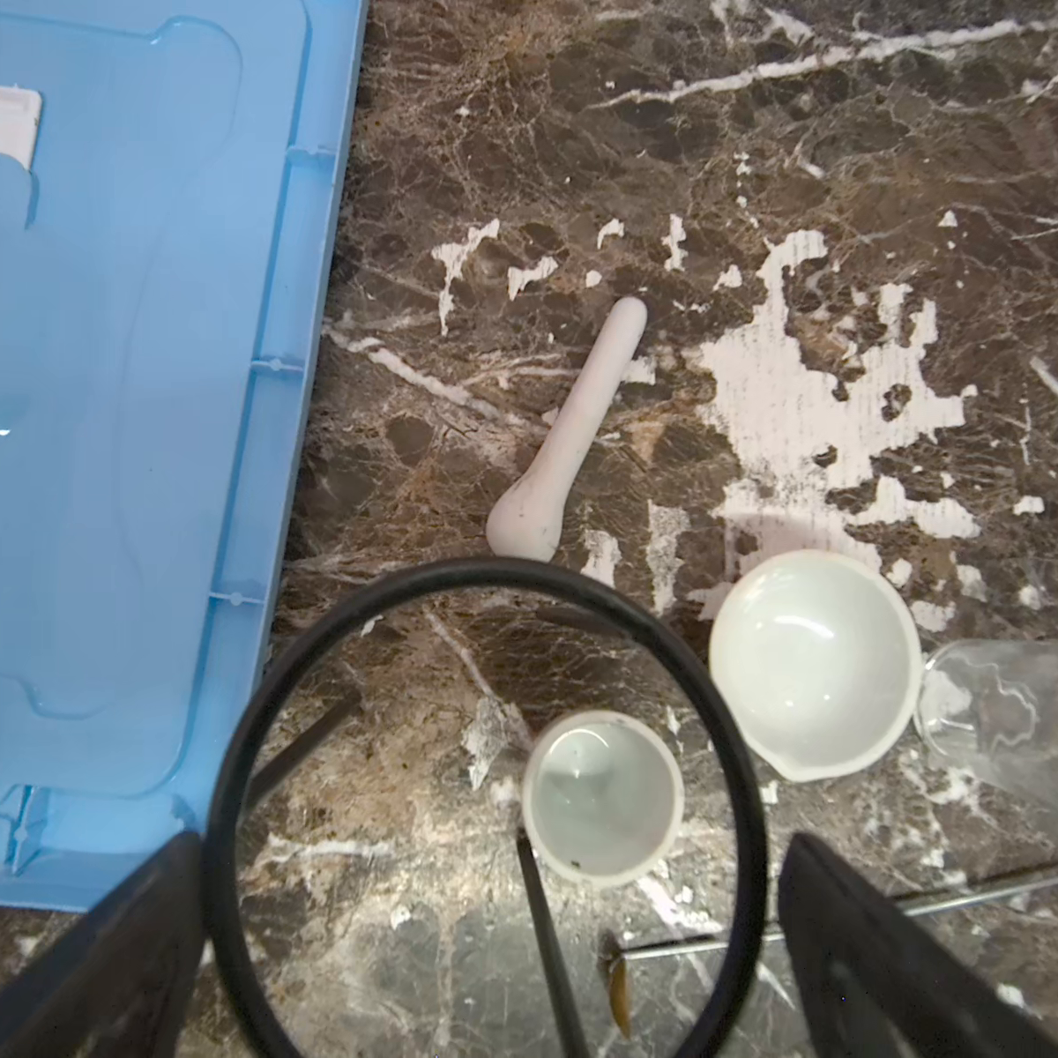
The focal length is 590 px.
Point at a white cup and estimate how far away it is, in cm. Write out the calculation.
Position in the image: (604, 796)
Edge pixels: (521, 799), (684, 799)
Apparent size = 684 - 521 = 163 px
Physical size ≈ 4.6 cm
Distance = focal length × physical size / apparent size = 590 × 4.6 / 163 = 16.7 cm
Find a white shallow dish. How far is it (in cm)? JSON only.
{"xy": [813, 664], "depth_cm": 19.1}
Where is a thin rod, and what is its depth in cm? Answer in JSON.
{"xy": [1038, 880], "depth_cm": 20.1}
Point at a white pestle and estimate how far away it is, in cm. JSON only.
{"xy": [570, 430], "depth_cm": 19.7}
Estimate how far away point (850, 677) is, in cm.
19.1
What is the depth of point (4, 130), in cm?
21.4
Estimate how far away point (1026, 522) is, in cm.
21.3
